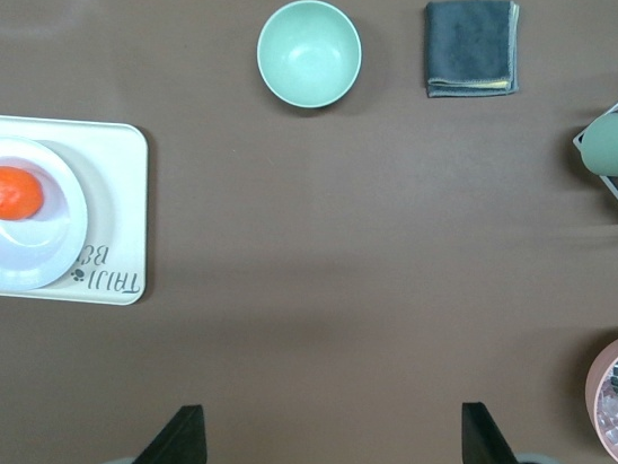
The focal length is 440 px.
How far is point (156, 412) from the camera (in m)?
0.68
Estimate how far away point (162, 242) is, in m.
0.65
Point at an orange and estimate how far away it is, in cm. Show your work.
Position in the image: (20, 190)
Edge pixels: (21, 169), (21, 218)
Apparent size = 218 - 169 = 49 px
Physical size ≈ 6.8 cm
Distance from the camera = focal length · physical size / apparent size = 440 · 6.8 / 49 = 61.1 cm
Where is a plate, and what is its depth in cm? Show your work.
Position in the image: (41, 246)
Edge pixels: (43, 146), (43, 286)
Apparent size = 286 - 146 = 140 px
Physical size ≈ 20.7 cm
Distance from the camera = focal length · physical size / apparent size = 440 · 20.7 / 140 = 65.1 cm
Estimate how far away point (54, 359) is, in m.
0.67
